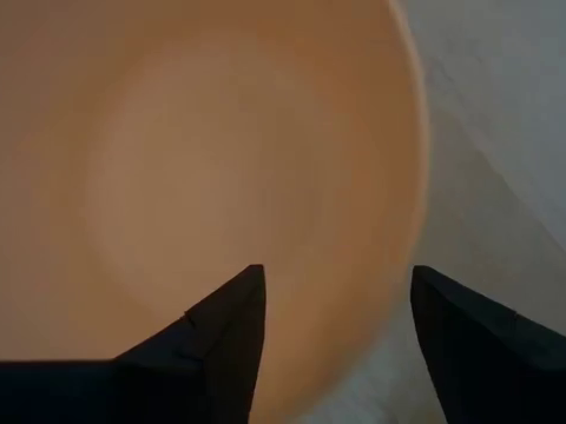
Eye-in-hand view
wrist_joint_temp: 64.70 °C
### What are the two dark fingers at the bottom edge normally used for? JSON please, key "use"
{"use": "gripping and holding objects"}

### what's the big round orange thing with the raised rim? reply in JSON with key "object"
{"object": "bowl or dish"}

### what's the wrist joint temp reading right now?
The wrist joint temperature reads 64.70 °C.

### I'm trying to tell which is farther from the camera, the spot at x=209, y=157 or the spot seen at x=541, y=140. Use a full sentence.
Ranking the spot at x=209, y=157 and the spot seen at x=541, y=140 by depth, the farther comes out as the spot at x=209, y=157.

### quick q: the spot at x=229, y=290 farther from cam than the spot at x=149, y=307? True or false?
false

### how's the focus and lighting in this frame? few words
Blurry and fairly dim

